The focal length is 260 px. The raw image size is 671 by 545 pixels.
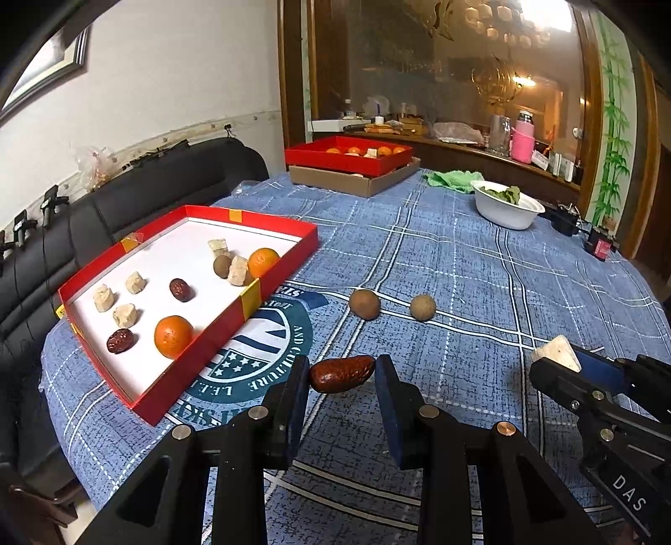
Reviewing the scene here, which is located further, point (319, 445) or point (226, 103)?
point (226, 103)

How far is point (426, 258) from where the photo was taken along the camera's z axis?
0.283 m

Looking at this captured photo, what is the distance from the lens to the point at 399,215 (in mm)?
369

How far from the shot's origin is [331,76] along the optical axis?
95.5cm

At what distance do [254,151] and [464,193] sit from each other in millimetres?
1166

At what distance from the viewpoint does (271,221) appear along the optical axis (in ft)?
1.036

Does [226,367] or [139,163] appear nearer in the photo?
[226,367]

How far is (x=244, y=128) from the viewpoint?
124.9 cm

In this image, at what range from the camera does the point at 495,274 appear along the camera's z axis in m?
0.253

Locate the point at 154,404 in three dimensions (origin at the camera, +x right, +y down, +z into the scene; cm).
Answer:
(-12.1, 7.0, 12.9)

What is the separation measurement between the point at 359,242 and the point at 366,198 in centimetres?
17.8

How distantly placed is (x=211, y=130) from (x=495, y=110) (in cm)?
141.4

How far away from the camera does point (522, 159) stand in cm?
59.5

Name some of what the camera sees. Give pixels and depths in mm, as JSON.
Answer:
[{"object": "bench", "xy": [140, 188], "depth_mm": 815}, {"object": "shallow red tray", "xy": [248, 300], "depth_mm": 205}, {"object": "white bowl", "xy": [508, 214], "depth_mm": 339}]

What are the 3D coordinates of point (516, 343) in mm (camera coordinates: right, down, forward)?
(153, 39, 181)

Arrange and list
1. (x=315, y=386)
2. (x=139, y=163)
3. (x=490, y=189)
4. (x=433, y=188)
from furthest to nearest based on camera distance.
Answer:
(x=139, y=163)
(x=433, y=188)
(x=490, y=189)
(x=315, y=386)

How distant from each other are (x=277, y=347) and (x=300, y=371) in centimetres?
8.9

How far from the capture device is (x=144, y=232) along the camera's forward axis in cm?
30.3
